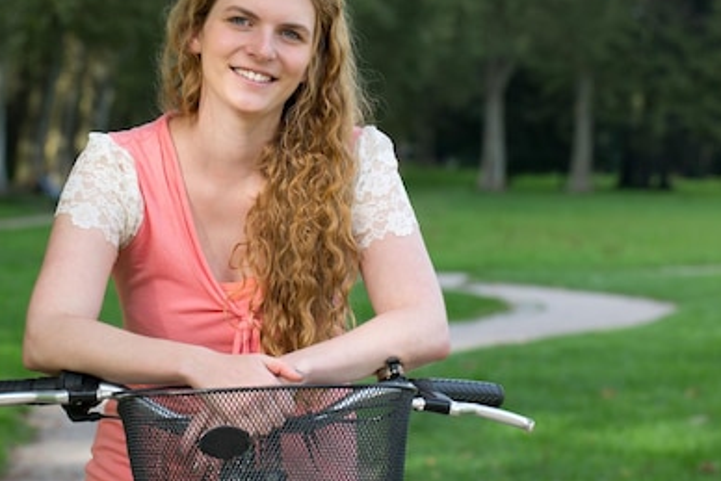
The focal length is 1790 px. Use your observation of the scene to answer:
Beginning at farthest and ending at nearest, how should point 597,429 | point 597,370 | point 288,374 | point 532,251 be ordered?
point 532,251, point 597,370, point 597,429, point 288,374

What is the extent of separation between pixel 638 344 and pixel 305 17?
13111 mm

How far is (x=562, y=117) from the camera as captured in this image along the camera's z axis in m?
75.6

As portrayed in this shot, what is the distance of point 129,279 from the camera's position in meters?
2.97

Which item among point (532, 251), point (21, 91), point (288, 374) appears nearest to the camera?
point (288, 374)

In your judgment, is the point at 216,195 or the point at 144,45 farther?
the point at 144,45

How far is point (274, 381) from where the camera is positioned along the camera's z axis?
258 centimetres

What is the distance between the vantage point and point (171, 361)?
8.64 ft

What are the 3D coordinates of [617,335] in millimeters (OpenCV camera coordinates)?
(2396, 881, 16801)

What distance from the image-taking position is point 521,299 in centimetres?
2111

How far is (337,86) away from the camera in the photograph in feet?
10.2

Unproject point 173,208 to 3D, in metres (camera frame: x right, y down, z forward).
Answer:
(-0.31, -0.05, 2.94)

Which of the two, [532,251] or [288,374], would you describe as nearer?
[288,374]

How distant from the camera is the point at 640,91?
70.4m

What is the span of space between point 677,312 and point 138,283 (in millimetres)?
17026

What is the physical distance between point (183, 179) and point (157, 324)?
245 mm

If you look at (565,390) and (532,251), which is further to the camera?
(532,251)

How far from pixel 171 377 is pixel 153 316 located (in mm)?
328

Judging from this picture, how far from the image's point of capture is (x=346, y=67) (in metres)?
3.10

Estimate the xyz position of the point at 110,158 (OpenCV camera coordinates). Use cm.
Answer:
(-41, -13, 295)

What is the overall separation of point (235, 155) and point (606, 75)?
222 ft

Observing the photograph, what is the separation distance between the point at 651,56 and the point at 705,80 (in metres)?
2.60

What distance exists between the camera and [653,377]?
43.5 feet
